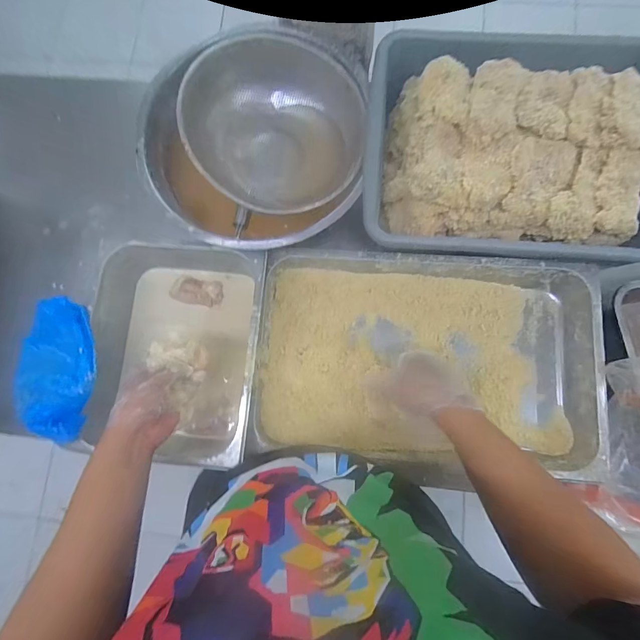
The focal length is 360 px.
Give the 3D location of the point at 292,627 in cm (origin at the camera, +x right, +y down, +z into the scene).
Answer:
(-1.5, 16.9, 19.9)

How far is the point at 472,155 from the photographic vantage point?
506mm

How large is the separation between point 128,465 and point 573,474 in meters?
0.587

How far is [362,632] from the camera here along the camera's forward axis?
0.613 ft

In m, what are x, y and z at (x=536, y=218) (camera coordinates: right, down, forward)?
(0.299, -0.140, 0.501)

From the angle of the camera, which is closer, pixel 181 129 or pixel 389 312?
pixel 181 129

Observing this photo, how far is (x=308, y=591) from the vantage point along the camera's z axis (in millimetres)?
224

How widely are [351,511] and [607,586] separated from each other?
222 millimetres

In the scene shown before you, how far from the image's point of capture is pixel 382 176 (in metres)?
0.621

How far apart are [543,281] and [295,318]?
41.2 centimetres

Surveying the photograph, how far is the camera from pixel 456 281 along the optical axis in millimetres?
609

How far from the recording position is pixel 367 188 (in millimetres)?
509

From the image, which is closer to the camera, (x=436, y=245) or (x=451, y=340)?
(x=436, y=245)

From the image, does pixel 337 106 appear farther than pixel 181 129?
Yes

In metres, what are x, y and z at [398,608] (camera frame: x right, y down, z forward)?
(0.043, 0.157, 0.197)

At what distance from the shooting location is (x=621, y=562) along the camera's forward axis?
0.311 metres

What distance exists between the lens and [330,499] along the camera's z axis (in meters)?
0.323

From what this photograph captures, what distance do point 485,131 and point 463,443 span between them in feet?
1.322

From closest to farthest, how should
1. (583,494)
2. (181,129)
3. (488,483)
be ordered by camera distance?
(488,483) → (181,129) → (583,494)

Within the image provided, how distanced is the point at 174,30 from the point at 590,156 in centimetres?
212.6

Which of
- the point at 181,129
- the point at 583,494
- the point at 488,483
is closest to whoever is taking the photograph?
the point at 488,483

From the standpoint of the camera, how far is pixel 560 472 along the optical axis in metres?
0.511

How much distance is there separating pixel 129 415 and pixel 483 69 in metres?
0.643
